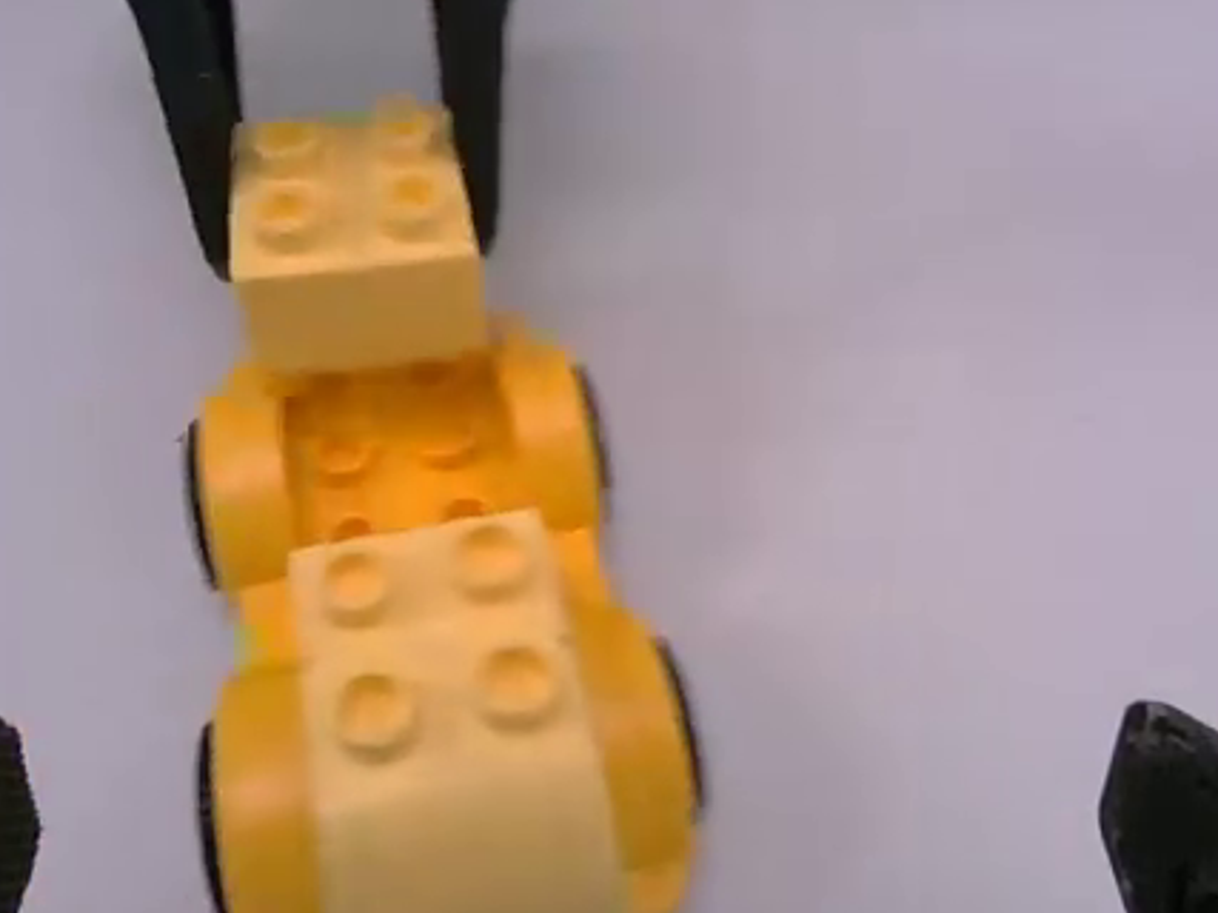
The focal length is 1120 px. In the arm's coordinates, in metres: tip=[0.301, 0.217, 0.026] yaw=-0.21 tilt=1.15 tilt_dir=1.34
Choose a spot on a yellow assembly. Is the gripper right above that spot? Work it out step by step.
Yellow assembly: pixel (449, 757)
Going straight down, the gripper lands at: (551, 875)
Error right in the picture ≈ -0.012 m
Error up in the picture ≈ 0.012 m
Picture right, in the arm's axes = (cos(yaw), sin(yaw)) = (cos(-0.21), sin(-0.21)) = (0.978, -0.208)
Picture up, in the arm's axes = (-sin(yaw), cos(yaw)) = (0.208, 0.978)
Move = error right × picture right + error up × picture up = -0.012 × (0.978, -0.208) + 0.012 × (0.208, 0.978) = (-0.009, 0.014) m
Goal = tip + move = (0.301, 0.217) + (-0.009, 0.014) = (0.292, 0.231) m
Length of the move = √((-0.009)² + 0.014²) = 0.017 m
Lined up (within 0.02 m)? 0.017 < 0.02, so yes
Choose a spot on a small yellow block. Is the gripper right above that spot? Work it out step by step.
Small yellow block: pixel (355, 243)
Going straight down, the gripper lands at: (551, 875)
Error right in the picture ≈ -0.027 m
Error up in the picture ≈ 0.072 m
Picture right, in the arm's axes = (cos(yaw), sin(yaw)) = (cos(-0.21), sin(-0.21)) = (0.978, -0.208)
Picture up, in the arm's axes = (-sin(yaw), cos(yaw)) = (0.208, 0.978)
Move = error right × picture right + error up × picture up = -0.027 × (0.978, -0.208) + 0.072 × (0.208, 0.978) = (-0.011, 0.076) m
Goal = tip + move = (0.301, 0.217) + (-0.011, 0.076) = (0.290, 0.293) m
Length of the move = √((-0.011)² + 0.076²) = 0.077 m
Lined up (within 0.02 m)? 0.077 ≥ 0.02, so no
